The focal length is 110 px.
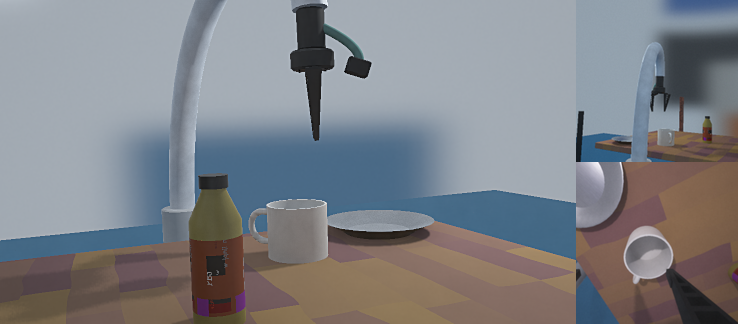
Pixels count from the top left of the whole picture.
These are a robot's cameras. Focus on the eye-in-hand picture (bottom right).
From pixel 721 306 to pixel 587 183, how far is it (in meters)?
0.49

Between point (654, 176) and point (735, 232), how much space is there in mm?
235

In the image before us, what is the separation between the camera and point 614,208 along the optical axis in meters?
0.22

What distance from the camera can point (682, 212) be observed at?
268 mm

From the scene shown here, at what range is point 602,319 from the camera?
1.37 metres

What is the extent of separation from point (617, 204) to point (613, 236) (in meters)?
0.08

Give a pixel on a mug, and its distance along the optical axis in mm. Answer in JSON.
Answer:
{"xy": [647, 253], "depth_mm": 285}

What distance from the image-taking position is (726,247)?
31.5cm

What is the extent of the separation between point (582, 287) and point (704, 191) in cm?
146.3

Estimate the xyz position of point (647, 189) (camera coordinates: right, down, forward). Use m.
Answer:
(-0.023, -0.114, 0.240)

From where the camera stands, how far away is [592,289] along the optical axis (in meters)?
1.21

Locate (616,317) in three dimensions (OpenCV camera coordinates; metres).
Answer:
(-0.131, 0.240, 0.346)

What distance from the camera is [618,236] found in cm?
26.3

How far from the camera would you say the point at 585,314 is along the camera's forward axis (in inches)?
51.46

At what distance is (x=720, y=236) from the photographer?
30.2 centimetres
